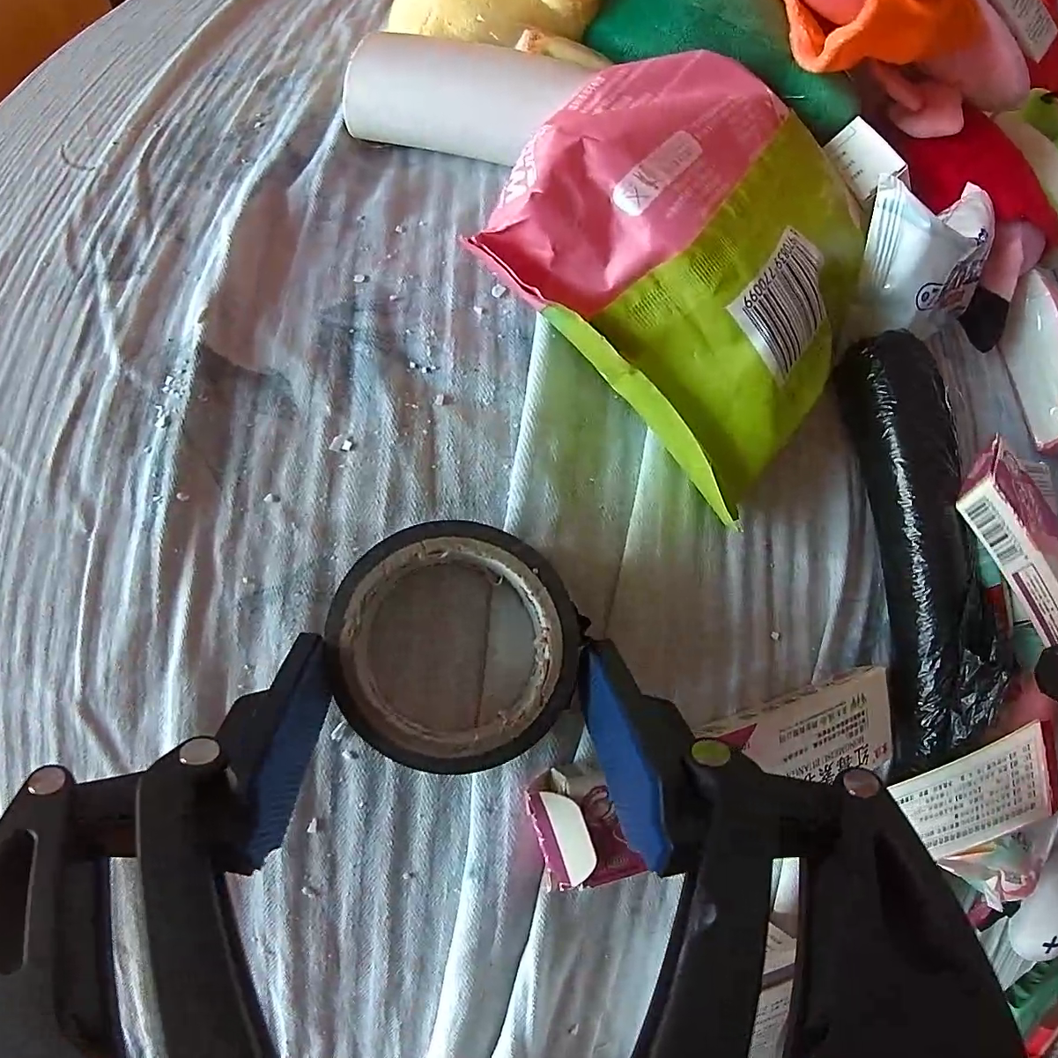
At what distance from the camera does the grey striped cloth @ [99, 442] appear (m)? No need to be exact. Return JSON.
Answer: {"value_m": 0.14}
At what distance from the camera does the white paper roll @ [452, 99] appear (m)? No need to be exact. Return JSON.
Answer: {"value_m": 0.14}
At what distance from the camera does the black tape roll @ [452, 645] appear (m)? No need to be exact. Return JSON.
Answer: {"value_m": 0.13}
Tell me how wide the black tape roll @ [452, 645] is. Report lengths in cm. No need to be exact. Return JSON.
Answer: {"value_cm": 6}
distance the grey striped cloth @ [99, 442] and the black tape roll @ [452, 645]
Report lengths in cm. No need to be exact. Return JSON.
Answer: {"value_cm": 12}
